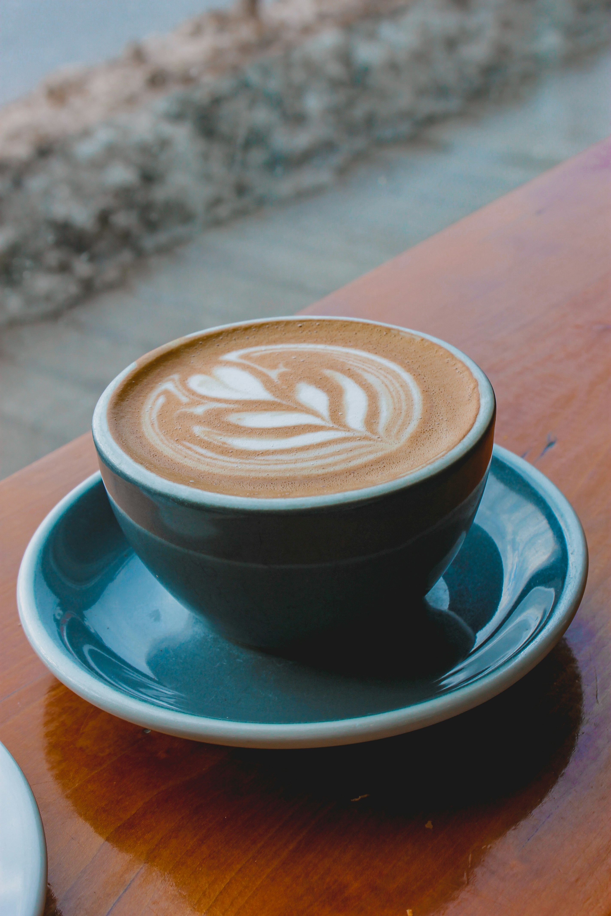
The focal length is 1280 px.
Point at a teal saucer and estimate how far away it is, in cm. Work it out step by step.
Location: (333, 675)
Opposite edges: (31, 643), (576, 606)
Apparent size = sqrt((576 - 31)^2 + (643 - 606)^2) = 546 px
True size: about 15.1 cm
Depth = focal length * true size / apparent size = 1280 * 15.1 / 546 = 35.4 cm
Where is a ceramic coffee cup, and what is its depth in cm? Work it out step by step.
Location: (301, 539)
Opposite edges: (134, 550), (469, 525)
Apparent size = sqrt((469 - 134)^2 + (550 - 525)^2) = 336 px
True size: about 8.8 cm
Depth = focal length * true size / apparent size = 1280 * 8.8 / 336 = 33.5 cm
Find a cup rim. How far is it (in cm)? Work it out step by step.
Location: (284, 502)
Opposite edges: (100, 455), (493, 414)
Apparent size = sqrt((493 - 100)^2 + (455 - 414)^2) = 395 px
True size: about 10.2 cm
Depth = focal length * true size / apparent size = 1280 * 10.2 / 395 = 33.1 cm
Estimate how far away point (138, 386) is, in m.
0.38
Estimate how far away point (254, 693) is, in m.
0.34
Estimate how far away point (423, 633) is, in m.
0.36
